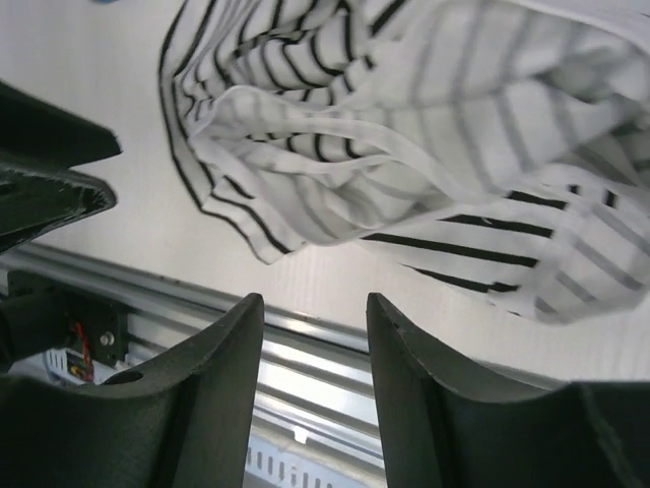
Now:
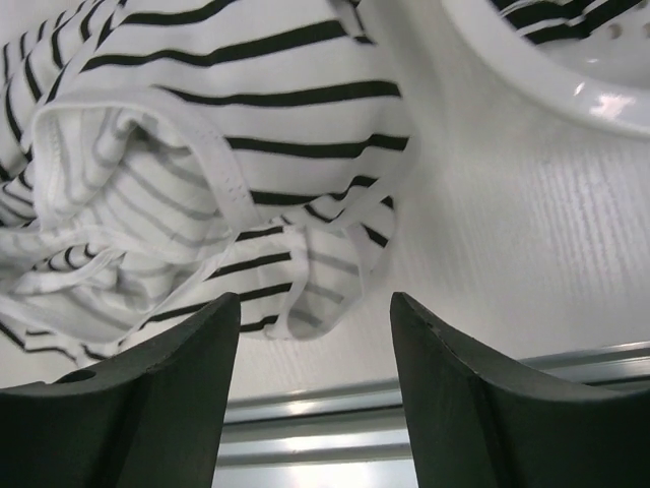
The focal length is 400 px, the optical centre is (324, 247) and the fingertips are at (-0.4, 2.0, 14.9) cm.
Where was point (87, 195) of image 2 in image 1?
[438, 101]
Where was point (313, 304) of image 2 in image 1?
[547, 290]
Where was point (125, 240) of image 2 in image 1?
[417, 155]
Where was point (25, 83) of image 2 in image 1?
out of view
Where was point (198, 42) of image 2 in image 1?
out of view
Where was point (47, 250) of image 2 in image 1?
[283, 126]
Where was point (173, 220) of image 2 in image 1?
[497, 159]
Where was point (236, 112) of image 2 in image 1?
out of view
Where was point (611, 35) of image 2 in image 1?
out of view
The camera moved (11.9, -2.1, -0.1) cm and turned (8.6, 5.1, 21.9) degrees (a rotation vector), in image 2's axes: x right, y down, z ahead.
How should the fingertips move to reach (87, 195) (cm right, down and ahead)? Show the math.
Match in image 1: (438, 101)
Lens distortion: small
Corrected for the turn = (438, 101) rotated by (-8.6, -5.1, -21.9) degrees = (349, 143)
Disparity in x = 349 - 87 = 262 px
Pixels from centre = 349 - 324 = 25 px
Depth = (focal length * move right - pixels from centre * move ahead) / disparity = (400 * 11.9 - 25 * (-0.1)) / 262 = (4760 - (-2.5)) / 262 = 4762.5 / 262 = 18.2 cm
Right of the camera = (x - centre x) * depth / focal length = (87 - 324) * 18.2 / 400 = -10.8 cm
Down from the camera = (y - centre y) * depth / focal length = (195 - 247) * 18.2 / 400 = -2.4 cm
From the fingertips = (right, down, depth) - fingertips = (-10.8, -2.4, 18.2) - (-0.4, 2.0, 14.9) = (-10.4, -4.4, 3.3) cm
Between the fingers? no
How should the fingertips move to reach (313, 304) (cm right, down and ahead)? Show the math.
Match in image 1: (547, 290)
Lens distortion: small
Corrected for the turn = (547, 290) rotated by (-8.6, -5.1, -21.9) degrees = (516, 269)
Disparity in x = 516 - 313 = 203 px
Pixels from centre = 516 - 324 = 192 px
Depth = (focal length * move right - pixels from centre * move ahead) / disparity = (400 * 11.9 - 192 * (-0.1)) / 203 = (4760 - (-19.2)) / 203 = 4779.2 / 203 = 23.5 cm
Right of the camera = (x - centre x) * depth / focal length = (313 - 324) * 23.5 / 400 = -0.6 cm
Down from the camera = (y - centre y) * depth / focal length = (304 - 247) * 23.5 / 400 = 3.3 cm
From the fingertips = (right, down, depth) - fingertips = (-0.6, 3.3, 23.5) - (-0.4, 2.0, 14.9) = (-0.2, 1.3, 8.6) cm
Between the fingers? no
